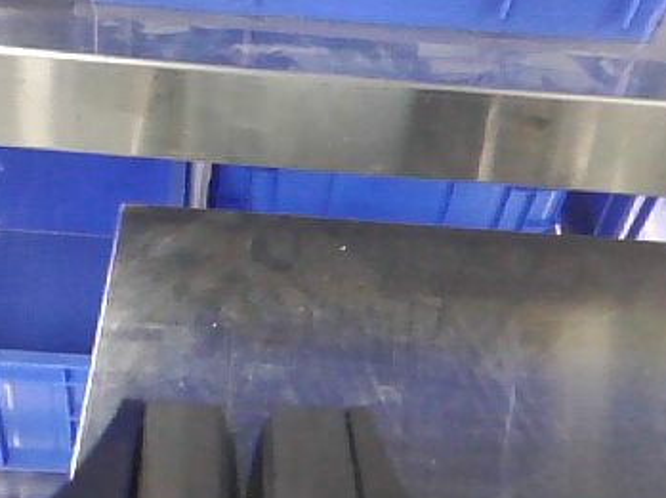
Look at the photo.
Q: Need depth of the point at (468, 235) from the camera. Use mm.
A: 548
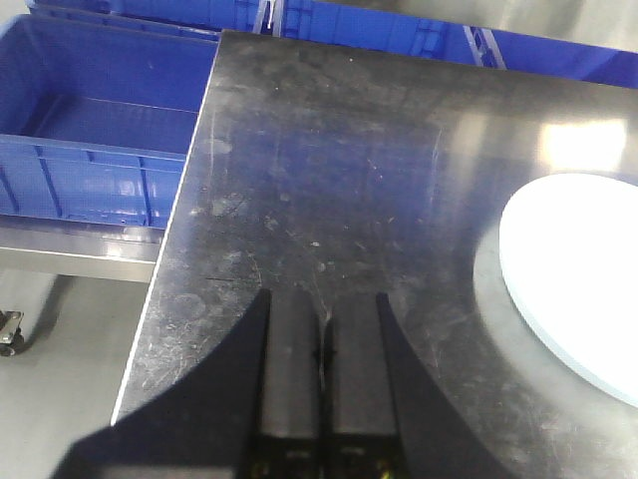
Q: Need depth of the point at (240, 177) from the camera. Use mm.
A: 350
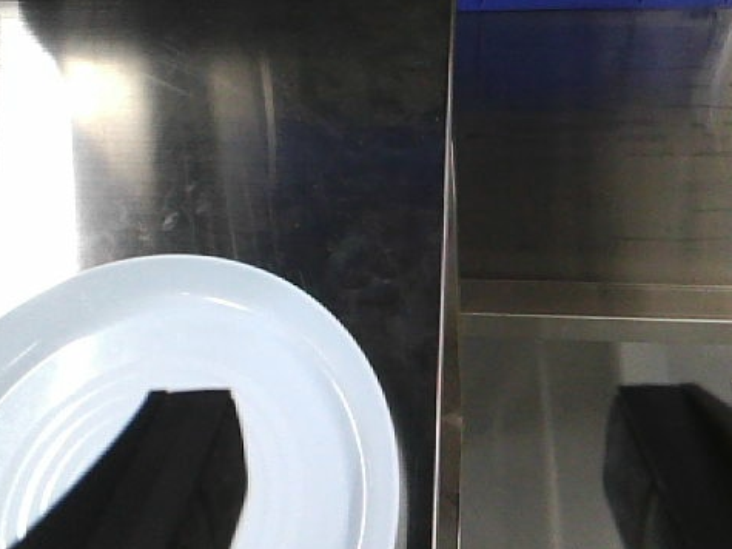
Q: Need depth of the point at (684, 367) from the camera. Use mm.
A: 1094
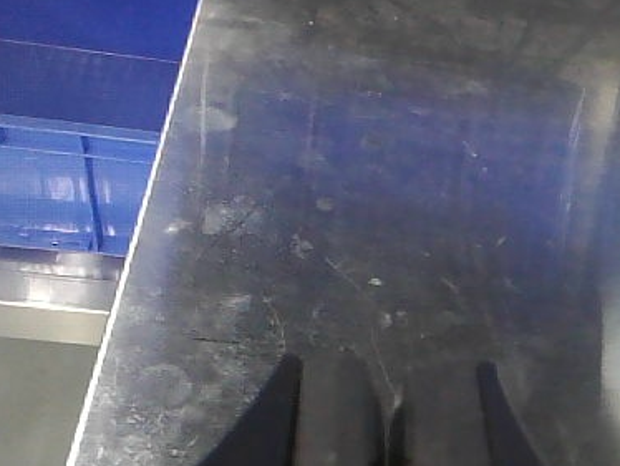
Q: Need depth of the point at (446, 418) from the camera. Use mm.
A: 98
